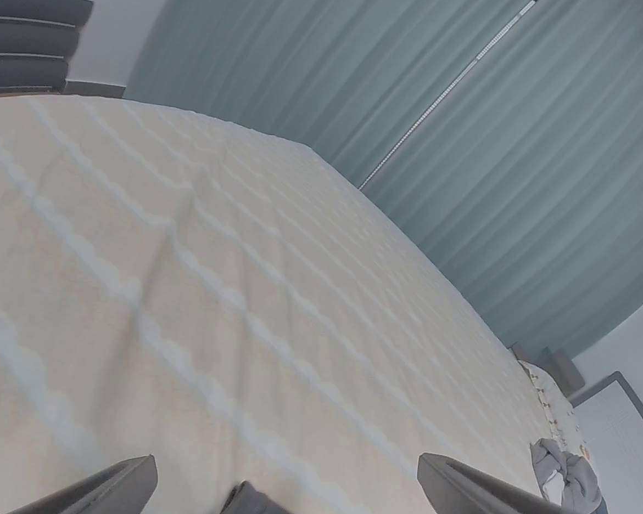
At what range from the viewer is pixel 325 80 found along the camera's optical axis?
1.37 m

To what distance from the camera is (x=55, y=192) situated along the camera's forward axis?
0.576ft

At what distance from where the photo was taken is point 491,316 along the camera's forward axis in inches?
60.23

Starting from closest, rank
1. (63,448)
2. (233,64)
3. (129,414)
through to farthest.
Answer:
(63,448), (129,414), (233,64)

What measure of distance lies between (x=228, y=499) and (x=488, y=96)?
167.7cm

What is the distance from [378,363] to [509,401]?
0.61 metres

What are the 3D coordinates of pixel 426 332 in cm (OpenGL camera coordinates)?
(19.7, -13.2, -50.1)

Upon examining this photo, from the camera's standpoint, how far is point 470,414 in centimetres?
38.8

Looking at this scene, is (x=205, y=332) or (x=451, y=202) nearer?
(x=205, y=332)

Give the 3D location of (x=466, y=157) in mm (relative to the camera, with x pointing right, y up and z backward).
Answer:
(705, 507, -1338)

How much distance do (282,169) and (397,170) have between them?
0.93 meters

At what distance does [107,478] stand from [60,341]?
0.10 metres

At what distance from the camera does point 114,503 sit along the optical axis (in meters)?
0.05

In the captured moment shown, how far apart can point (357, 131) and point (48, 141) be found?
1.38 metres

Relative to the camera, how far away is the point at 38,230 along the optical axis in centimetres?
14.2

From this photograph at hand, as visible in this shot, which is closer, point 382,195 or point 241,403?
point 241,403

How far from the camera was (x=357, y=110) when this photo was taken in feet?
4.55

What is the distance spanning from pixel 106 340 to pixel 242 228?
0.706 ft

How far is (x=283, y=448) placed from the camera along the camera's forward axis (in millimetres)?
151

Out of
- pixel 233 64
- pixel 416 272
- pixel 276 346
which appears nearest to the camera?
pixel 276 346

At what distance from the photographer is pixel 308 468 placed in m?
0.15

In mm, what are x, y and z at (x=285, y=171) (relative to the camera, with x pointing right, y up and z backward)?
(-80, 199, -658)
